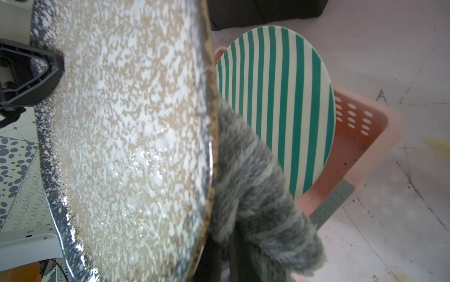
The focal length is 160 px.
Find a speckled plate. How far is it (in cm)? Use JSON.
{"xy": [127, 115], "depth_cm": 10.2}
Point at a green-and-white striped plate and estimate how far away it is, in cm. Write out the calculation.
Pixel: (274, 83)
Opposite edges: (241, 35), (327, 156)
Size in pixels = √((327 − 241)² + (156 − 35)²) = 148 px
Actual size ≈ 20.3 cm
Depth = focal length × actual size ÷ size in pixels = 160 × 20.3 ÷ 148 = 21.9 cm
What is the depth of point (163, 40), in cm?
6.9
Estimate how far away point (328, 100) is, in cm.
16.0
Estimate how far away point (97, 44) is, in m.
0.118
